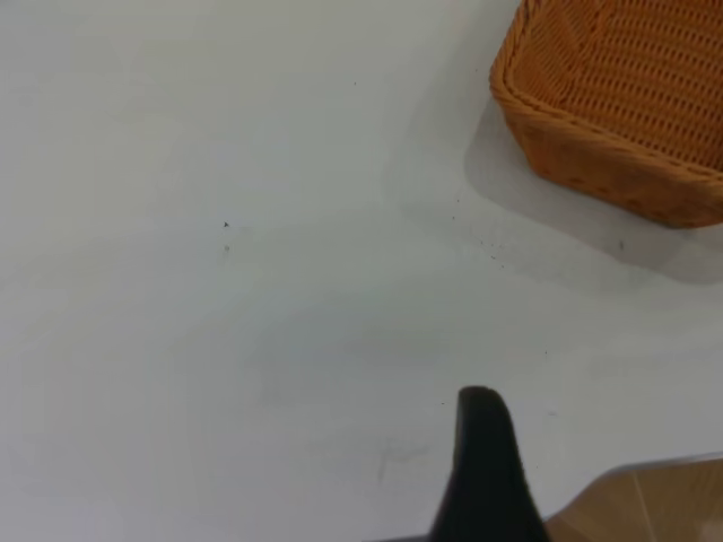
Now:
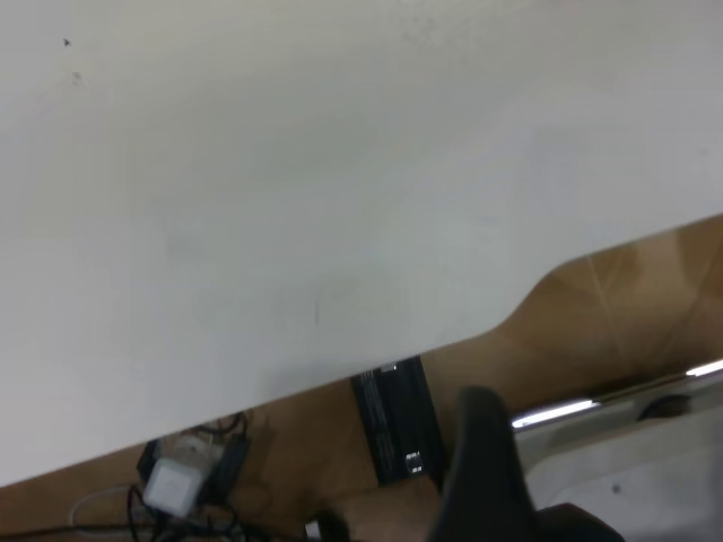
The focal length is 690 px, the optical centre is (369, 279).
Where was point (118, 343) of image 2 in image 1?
[199, 466]
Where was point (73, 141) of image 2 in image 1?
[211, 294]
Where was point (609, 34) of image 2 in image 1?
[665, 281]
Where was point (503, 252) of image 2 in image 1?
[559, 447]
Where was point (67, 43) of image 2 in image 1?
[226, 225]
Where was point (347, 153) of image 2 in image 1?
[429, 338]
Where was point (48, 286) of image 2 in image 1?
[155, 405]
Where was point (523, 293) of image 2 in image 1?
[575, 489]
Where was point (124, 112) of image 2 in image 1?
[256, 279]
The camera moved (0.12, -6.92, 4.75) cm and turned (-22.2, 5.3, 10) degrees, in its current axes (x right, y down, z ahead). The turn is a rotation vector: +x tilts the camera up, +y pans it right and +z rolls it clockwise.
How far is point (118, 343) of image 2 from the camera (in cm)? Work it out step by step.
Same point in image 1: (199, 466)
Lens distortion: small
With the camera's turn undone = (199, 466) rotated by (22.2, -5.3, -10) degrees = (148, 228)
Parallax in y = 228 - 343 = -115 px
Pixels from centre = 228 - 279 = -51 px
Depth = (focal length * move down - pixels from centre * move ahead) / parallax = (690 * (-6.92) - (-51) * 4.75) / (-115) = (-4774.8 - (-242.25)) / (-115) = -4532.55 / (-115) = 39.4 cm
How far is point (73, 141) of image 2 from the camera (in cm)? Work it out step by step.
Same point in image 1: (211, 294)
Lens distortion: small
With the camera's turn undone = (211, 294) rotated by (22.2, -5.3, -10) degrees = (110, 50)
Parallax in y = 50 - 141 = -91 px
Pixels from centre = 50 - 279 = -229 px
Depth = (focal length * move down - pixels from centre * move ahead) / parallax = (690 * (-6.92) - (-229) * 4.75) / (-91) = (-4774.8 - (-1087.75)) / (-91) = -3687.05 / (-91) = 40.5 cm
